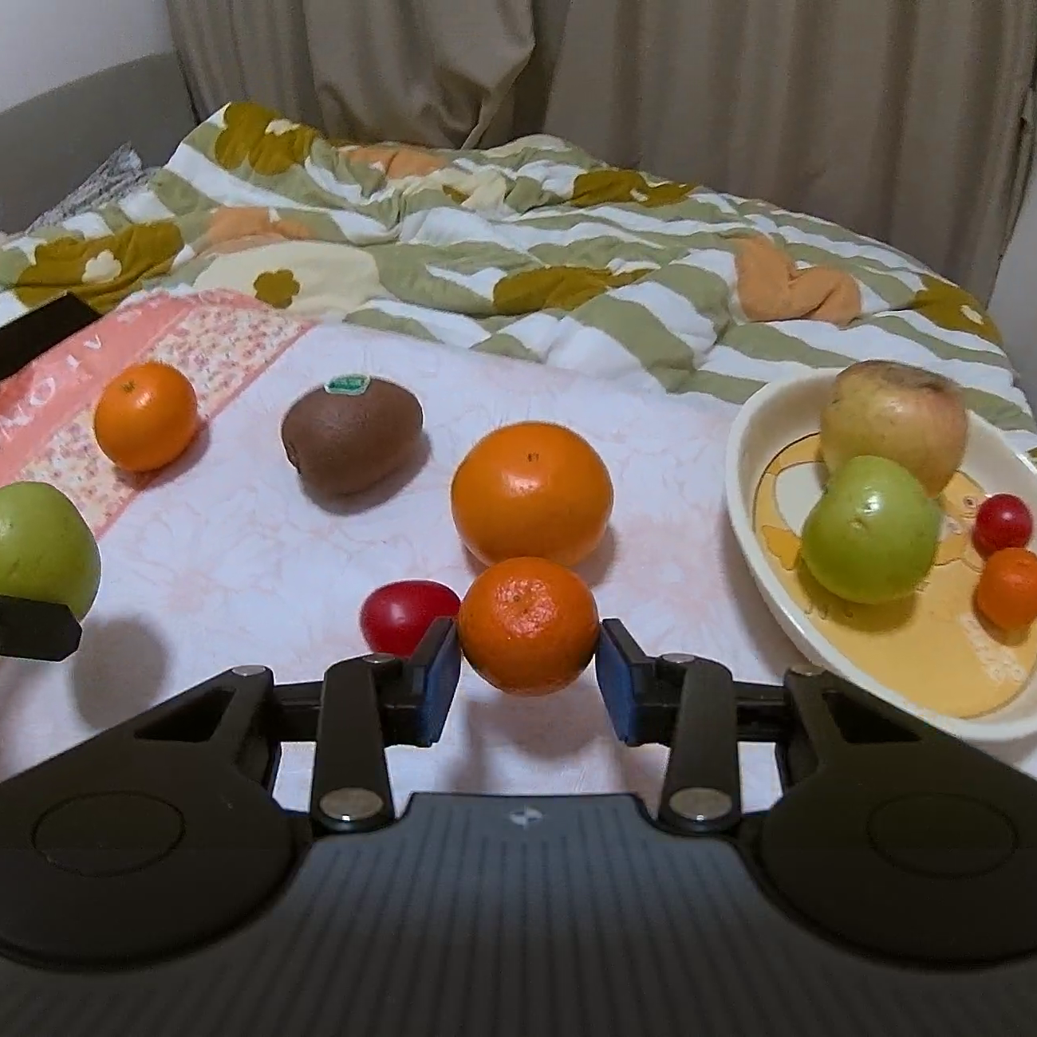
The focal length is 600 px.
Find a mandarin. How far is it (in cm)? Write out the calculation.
Position in the image: (526, 617)
Edge pixels: (457, 626), (598, 626)
Size in the image = 598 - 457 = 141 px
Real size ≈ 3.3 cm
Distance = focal length · real size / size in the image = 600 · 3.3 / 141 = 14.0 cm
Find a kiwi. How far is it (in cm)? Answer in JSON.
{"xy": [353, 430], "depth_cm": 23.5}
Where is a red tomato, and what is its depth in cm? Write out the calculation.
Position in the image: (397, 613)
Edge pixels: (368, 643), (438, 583)
Size in the image = √((438 - 368)² + (643 - 583)²) = 92 px
Real size ≈ 3.1 cm
Distance = focal length · real size / size in the image = 600 · 3.1 / 92 = 20.2 cm
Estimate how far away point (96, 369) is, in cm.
32.5
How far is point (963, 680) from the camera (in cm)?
18.1
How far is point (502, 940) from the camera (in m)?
0.039
